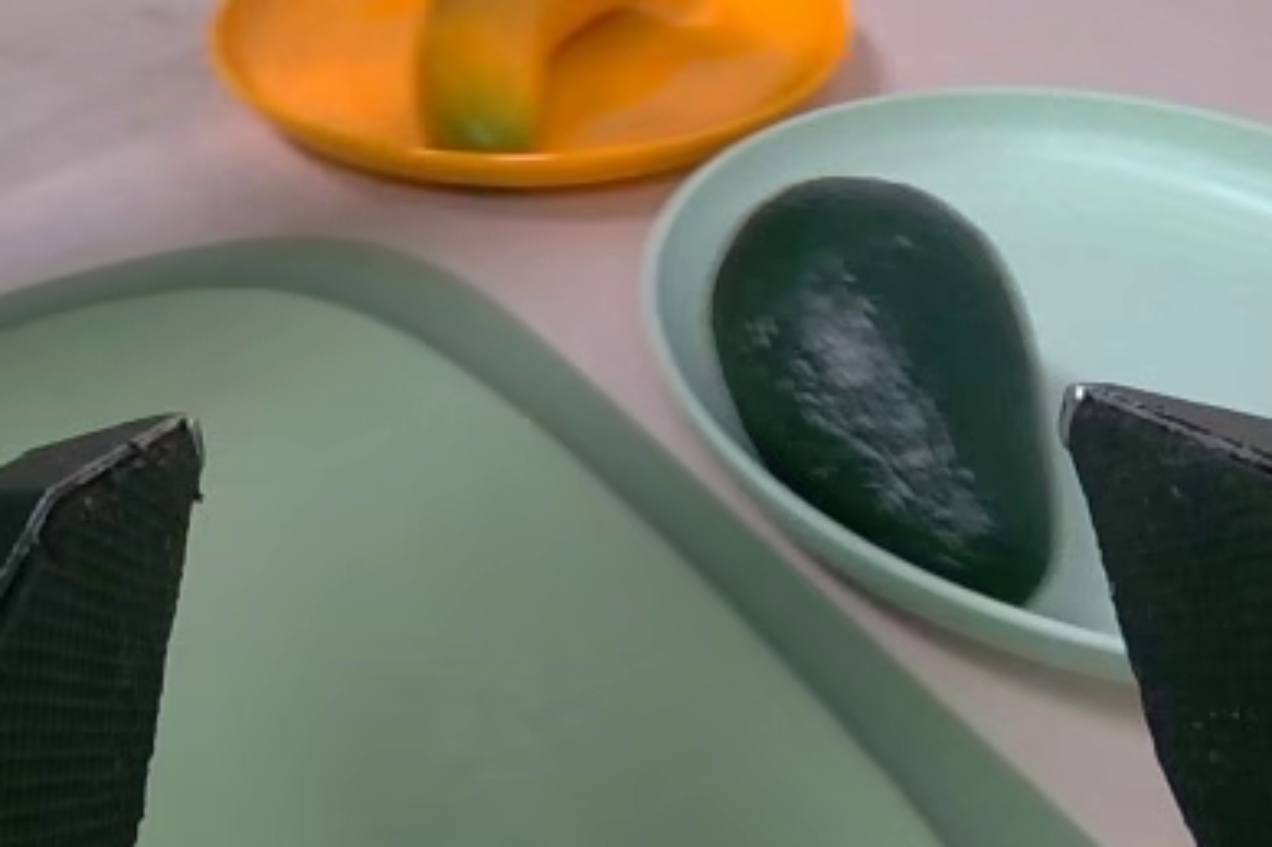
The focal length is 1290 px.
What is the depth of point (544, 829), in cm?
20.5
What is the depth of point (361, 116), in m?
0.391
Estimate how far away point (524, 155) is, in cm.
34.4
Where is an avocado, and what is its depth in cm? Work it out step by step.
Pixel: (868, 315)
Edges: (742, 416), (1036, 374)
Apparent span = √((1036 - 742)² + (416 - 374)²) = 297 px
Physical span ≈ 5.5 cm
Distance = focal length × physical span / apparent span = 1290 × 5.5 / 297 = 23.9 cm
